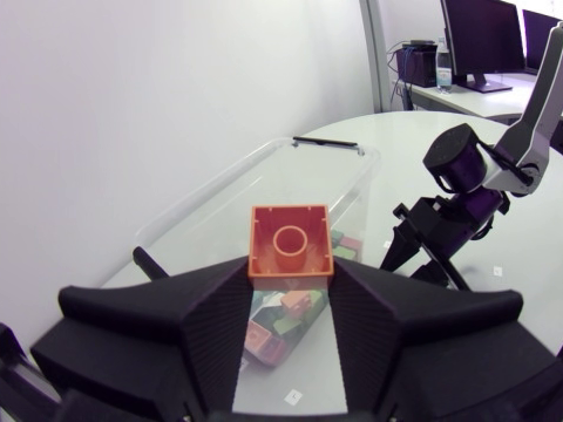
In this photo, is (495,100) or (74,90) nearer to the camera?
(74,90)

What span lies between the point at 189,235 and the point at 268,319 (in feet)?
0.52

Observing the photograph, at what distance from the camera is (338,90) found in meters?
1.06

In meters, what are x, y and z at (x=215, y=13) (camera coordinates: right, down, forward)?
(-0.181, -0.513, 0.541)

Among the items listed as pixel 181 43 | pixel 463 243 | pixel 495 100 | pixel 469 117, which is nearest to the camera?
pixel 463 243

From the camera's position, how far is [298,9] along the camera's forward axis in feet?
2.50

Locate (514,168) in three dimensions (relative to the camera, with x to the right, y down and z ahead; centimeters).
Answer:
(24.7, -4.0, 20.0)

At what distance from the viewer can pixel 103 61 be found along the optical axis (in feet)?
1.26

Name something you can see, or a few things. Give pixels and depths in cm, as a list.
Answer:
- container [221,194]: 36.1 cm
- orange brick [291,245]: 10.4 cm

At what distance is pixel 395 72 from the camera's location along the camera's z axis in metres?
1.32

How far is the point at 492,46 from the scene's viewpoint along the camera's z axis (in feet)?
2.86

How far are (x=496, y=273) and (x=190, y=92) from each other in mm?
724

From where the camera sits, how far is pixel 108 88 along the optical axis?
414 millimetres

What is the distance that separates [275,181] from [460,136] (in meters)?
0.28

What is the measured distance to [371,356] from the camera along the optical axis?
0.05 metres

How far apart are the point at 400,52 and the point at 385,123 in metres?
0.72

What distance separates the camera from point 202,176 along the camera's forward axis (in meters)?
0.66

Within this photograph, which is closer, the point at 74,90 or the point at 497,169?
the point at 497,169
